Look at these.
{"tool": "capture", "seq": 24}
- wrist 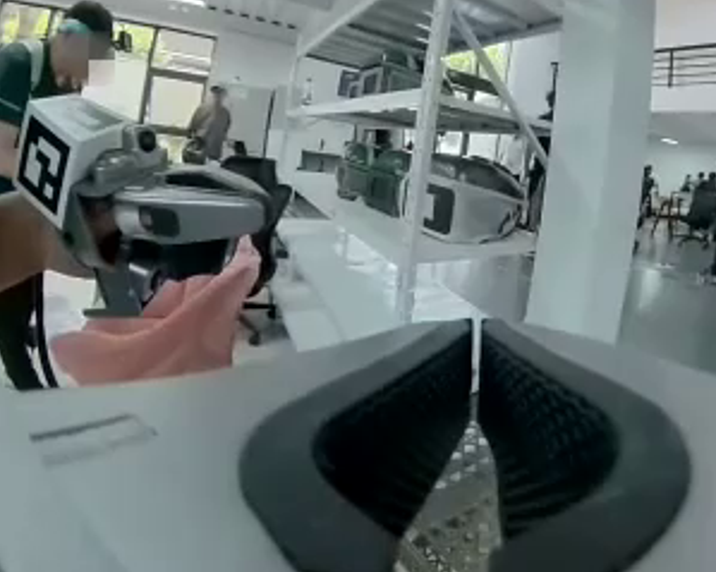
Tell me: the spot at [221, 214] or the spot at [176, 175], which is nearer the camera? Going with the spot at [221, 214].
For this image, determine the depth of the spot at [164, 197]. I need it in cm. The depth is 25 cm.
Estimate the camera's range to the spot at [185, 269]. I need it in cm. 29 cm from the camera.
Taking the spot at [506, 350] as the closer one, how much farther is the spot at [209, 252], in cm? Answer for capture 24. Close to 18 cm.
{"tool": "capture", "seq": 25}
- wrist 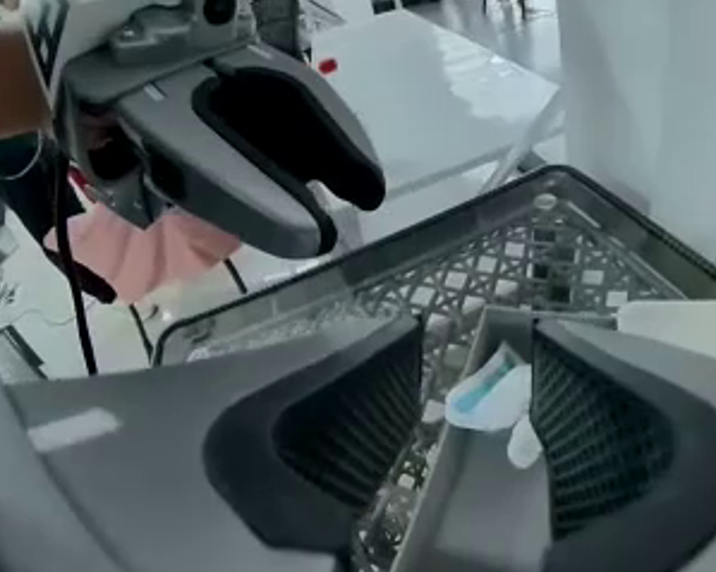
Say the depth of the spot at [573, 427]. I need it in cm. 9 cm.
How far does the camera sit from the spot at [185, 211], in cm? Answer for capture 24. Depth: 24 cm.
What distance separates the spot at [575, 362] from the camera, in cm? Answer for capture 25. It's roughly 9 cm from the lens.
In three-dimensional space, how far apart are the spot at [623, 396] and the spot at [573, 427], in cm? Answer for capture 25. Estimated: 3 cm.
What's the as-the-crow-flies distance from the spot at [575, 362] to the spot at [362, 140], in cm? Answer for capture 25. Roughly 13 cm.
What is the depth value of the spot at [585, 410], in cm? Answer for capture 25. It's 9 cm away.
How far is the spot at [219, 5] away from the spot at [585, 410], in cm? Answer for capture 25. Approximately 23 cm.
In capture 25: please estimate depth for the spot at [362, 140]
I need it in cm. That's 17 cm.
